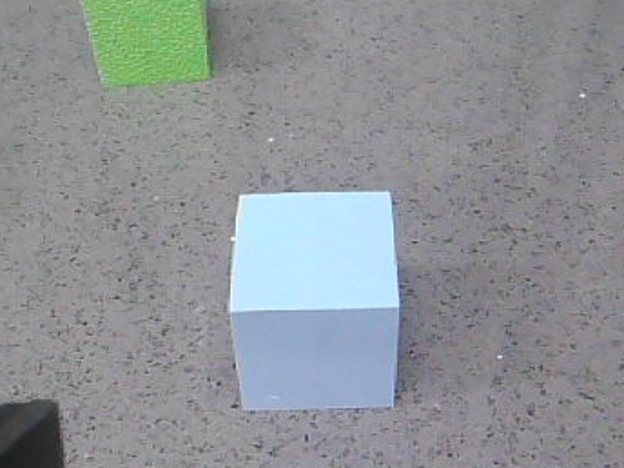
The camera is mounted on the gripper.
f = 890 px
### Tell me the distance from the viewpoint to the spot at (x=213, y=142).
Its depth is about 47.4 cm.

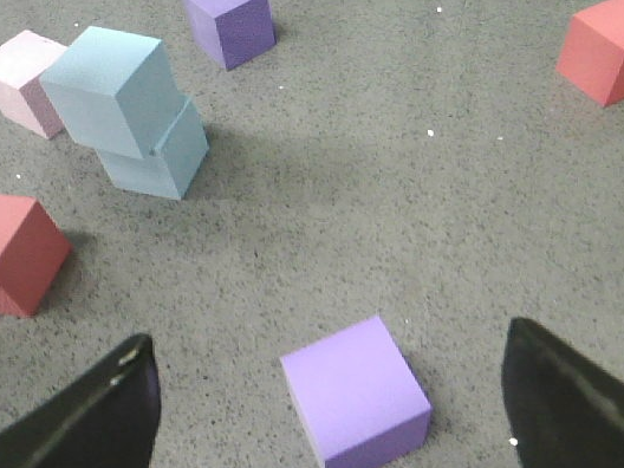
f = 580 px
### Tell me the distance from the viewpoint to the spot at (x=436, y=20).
Its depth is about 58.8 cm.

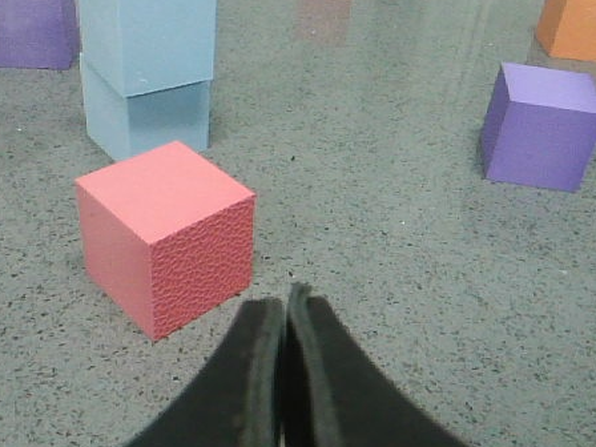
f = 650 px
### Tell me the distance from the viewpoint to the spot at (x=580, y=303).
Its depth is about 35.8 cm.

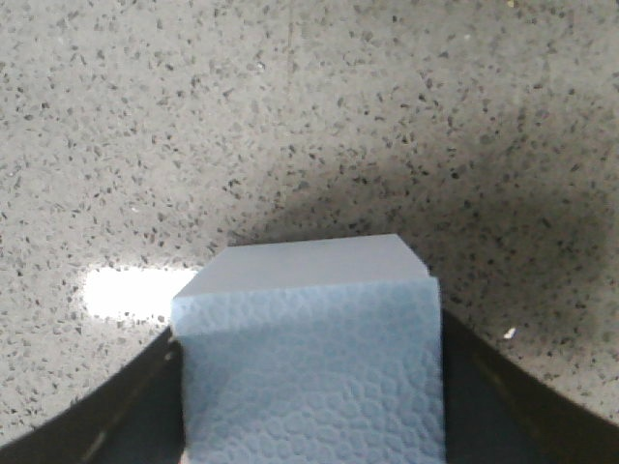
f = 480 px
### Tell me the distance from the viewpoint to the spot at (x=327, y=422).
Its depth is about 10.7 cm.

